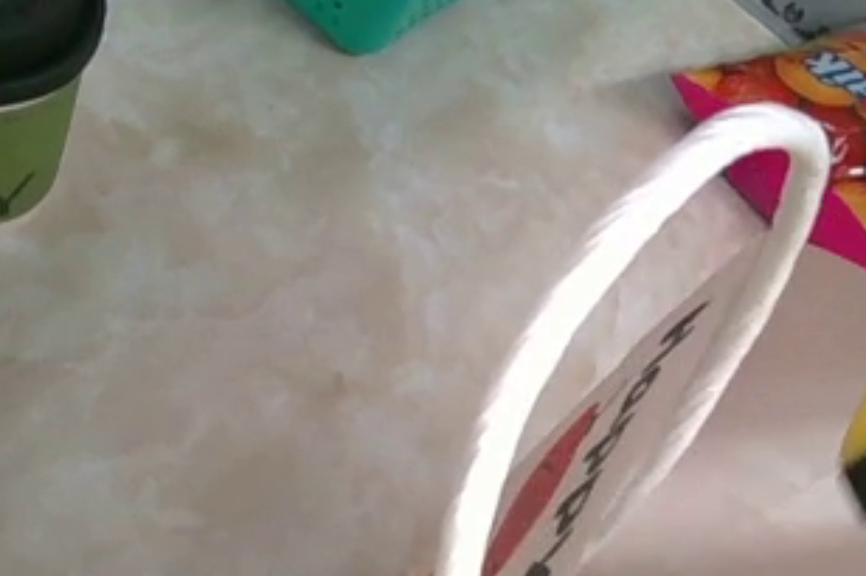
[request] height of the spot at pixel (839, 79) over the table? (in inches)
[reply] Its height is 1.9 inches.
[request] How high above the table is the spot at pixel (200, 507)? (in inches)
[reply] Its height is 0.0 inches.
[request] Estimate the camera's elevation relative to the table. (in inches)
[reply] It's 15.7 inches up.
